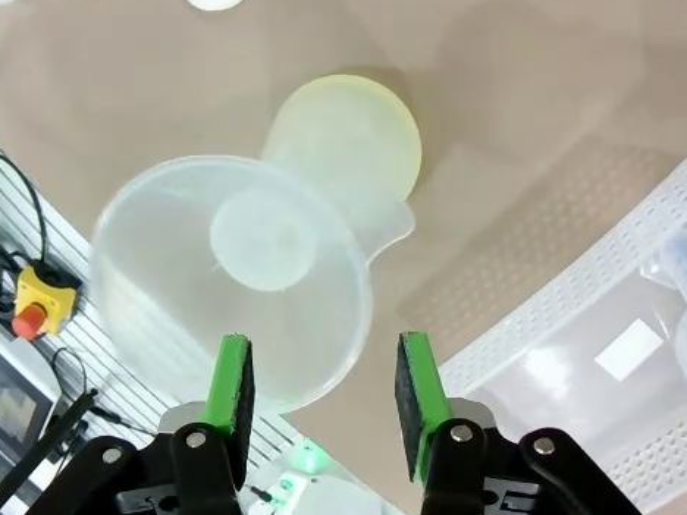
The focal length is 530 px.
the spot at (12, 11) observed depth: 376 millimetres
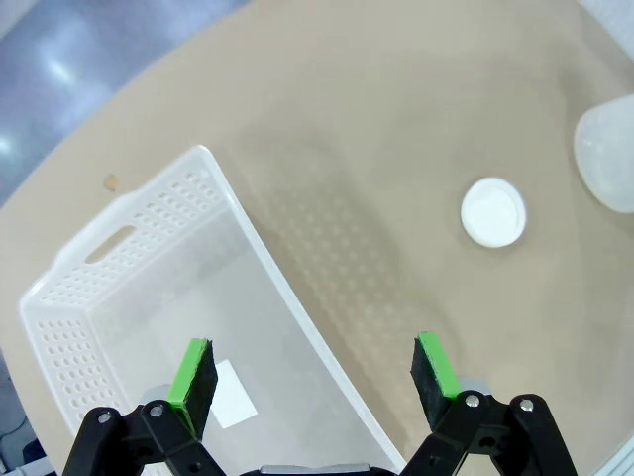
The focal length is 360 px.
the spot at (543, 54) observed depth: 283 millimetres
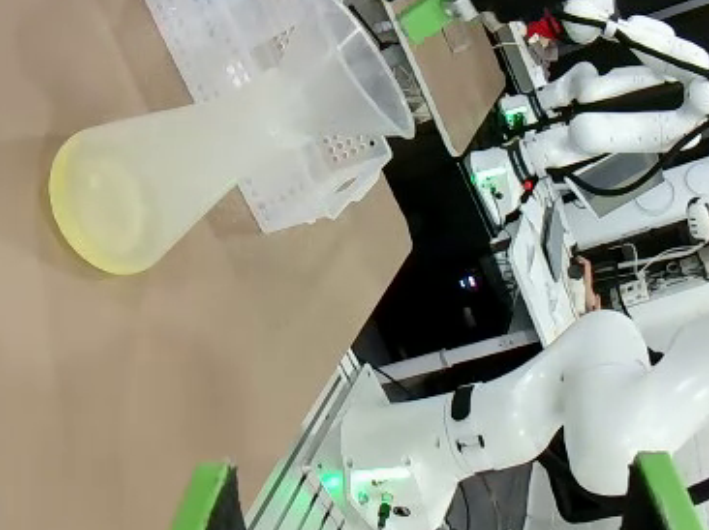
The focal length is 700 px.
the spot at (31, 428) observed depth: 361 millimetres
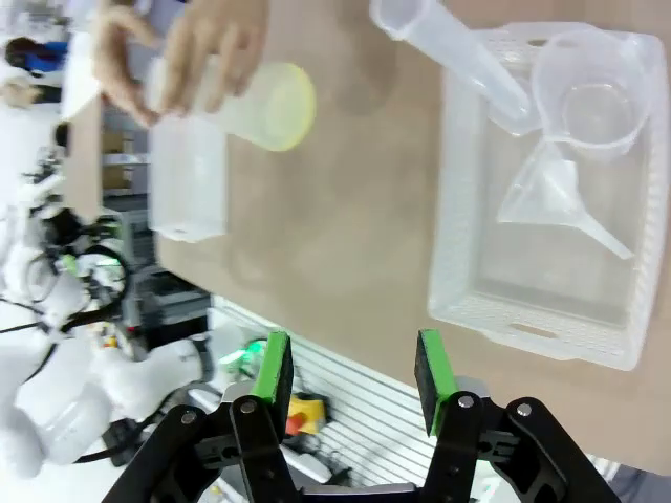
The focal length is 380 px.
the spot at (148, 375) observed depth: 731 millimetres
